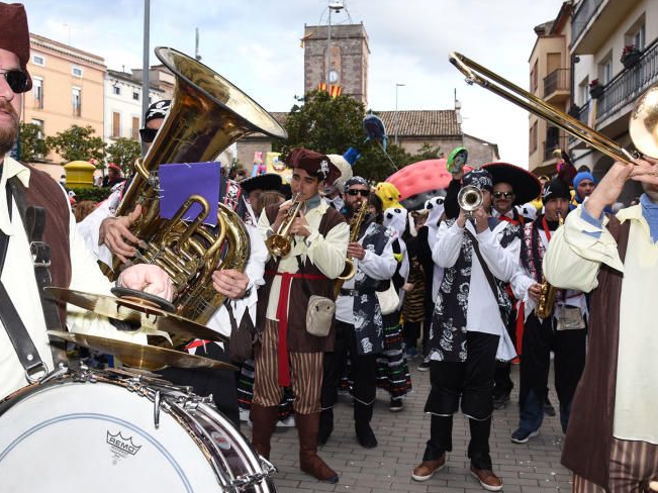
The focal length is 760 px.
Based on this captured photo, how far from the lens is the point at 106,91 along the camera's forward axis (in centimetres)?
5132

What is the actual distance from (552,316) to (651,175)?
3506 millimetres

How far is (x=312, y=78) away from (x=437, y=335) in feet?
230

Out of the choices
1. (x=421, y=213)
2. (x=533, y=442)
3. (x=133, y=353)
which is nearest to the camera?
(x=133, y=353)

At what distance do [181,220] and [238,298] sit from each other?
59cm

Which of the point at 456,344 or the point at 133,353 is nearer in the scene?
the point at 133,353

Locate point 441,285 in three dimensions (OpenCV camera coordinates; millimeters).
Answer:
(800, 279, 5445)

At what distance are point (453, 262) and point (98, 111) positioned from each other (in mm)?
48781

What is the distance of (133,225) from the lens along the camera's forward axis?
3.57 m

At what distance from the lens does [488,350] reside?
5.15 m

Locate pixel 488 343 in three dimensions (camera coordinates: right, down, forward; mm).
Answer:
(1075, 659, 5147)

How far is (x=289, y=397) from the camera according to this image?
6708 mm

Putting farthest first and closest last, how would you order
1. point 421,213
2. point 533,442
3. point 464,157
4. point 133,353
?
point 421,213, point 464,157, point 533,442, point 133,353

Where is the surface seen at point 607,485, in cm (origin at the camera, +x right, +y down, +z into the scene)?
(101, 87, 278)

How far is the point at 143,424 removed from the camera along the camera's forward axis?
1793 millimetres

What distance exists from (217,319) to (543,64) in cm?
3888

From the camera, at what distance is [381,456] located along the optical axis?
5.96 metres

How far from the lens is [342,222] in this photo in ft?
17.6

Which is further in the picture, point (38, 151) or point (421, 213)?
point (38, 151)

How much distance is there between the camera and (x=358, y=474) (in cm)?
552

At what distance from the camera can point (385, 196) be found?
394 inches

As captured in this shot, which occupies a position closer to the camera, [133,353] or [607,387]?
[133,353]

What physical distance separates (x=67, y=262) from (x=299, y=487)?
326 cm
